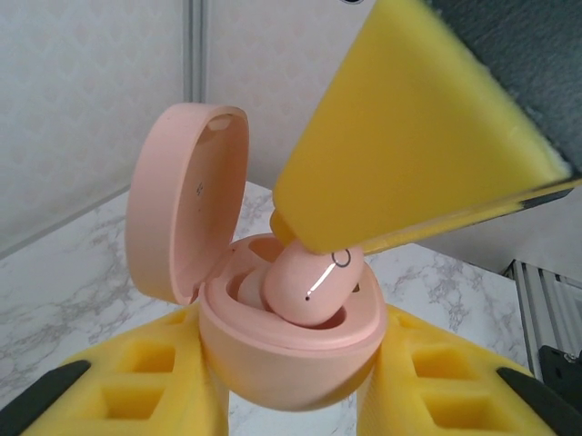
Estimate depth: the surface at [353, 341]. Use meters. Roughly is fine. 0.07 m
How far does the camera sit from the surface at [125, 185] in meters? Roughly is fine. 0.71 m
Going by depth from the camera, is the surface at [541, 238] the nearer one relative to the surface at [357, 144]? no
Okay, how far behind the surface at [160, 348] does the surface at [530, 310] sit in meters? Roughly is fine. 0.50 m
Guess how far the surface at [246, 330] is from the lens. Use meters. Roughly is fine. 0.07 m
